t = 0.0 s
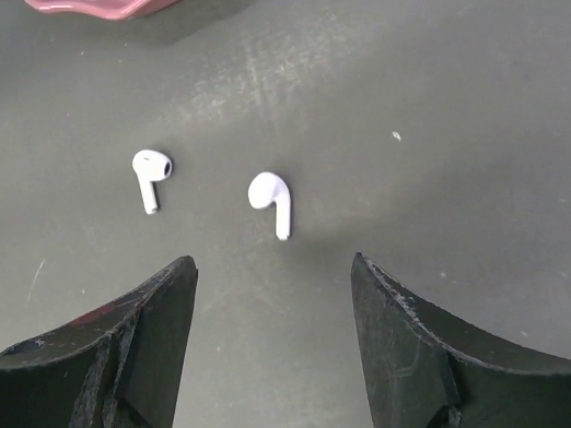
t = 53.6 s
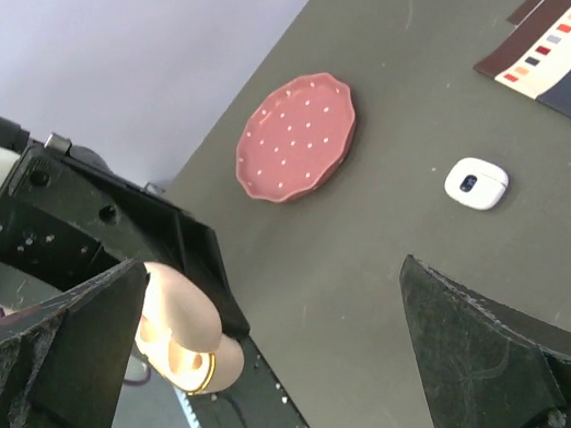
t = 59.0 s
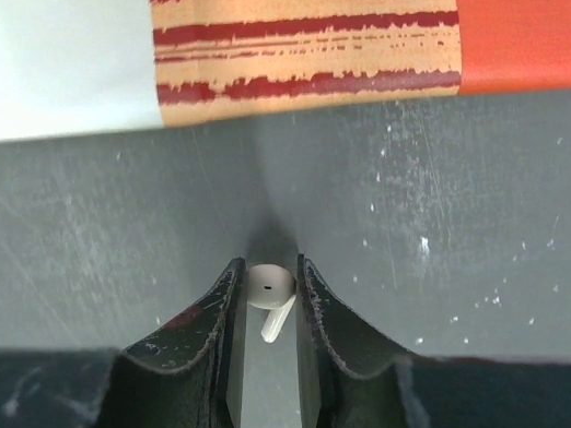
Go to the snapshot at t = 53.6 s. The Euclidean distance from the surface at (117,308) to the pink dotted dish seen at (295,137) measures 19.5 inches.
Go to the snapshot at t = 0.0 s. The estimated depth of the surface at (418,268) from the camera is 7.3 inches.
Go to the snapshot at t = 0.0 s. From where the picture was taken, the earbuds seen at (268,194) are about 7.7 inches away.
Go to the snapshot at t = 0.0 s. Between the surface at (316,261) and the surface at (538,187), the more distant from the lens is the surface at (316,261).
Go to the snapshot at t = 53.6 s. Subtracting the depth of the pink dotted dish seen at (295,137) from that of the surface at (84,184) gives -16.0 inches.
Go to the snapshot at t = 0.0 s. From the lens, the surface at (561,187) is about 6.7 inches away.
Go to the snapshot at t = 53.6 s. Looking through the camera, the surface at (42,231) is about 8.0 inches away.
